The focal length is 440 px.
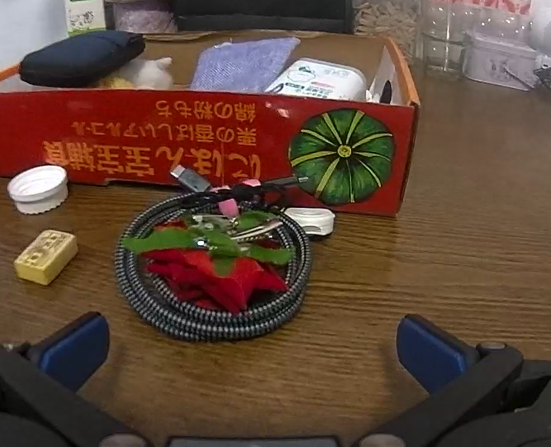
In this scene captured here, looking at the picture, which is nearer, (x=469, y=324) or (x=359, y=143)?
(x=469, y=324)

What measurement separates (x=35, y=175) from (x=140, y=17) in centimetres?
48.8

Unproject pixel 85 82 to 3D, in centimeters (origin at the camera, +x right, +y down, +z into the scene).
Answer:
(-14.4, -10.8, 30.3)

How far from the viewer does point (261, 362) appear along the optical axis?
0.177 meters

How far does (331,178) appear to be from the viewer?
0.847 feet

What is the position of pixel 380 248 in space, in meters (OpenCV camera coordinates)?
(0.059, 0.014, 0.244)

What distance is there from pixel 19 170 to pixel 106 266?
5.69 inches

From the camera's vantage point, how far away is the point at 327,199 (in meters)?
0.267

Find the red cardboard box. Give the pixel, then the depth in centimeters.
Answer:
(189, 152), 26.4 centimeters

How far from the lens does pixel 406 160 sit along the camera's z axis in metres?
0.244

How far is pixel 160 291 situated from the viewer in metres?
0.185

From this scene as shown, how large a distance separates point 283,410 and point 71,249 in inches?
5.65

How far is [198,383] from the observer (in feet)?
0.546

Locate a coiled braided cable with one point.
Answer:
[210,329]

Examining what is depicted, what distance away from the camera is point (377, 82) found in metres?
0.421

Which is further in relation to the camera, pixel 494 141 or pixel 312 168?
pixel 494 141

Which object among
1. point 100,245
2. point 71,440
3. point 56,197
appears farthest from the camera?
point 56,197

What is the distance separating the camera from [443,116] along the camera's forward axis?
0.441 m

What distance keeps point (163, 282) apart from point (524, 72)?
61.8 centimetres
